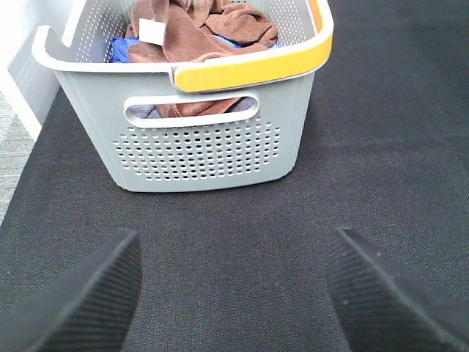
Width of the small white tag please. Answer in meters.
~0.033 m.
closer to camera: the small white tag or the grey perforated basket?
The grey perforated basket.
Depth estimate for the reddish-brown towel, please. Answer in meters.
~0.501 m.
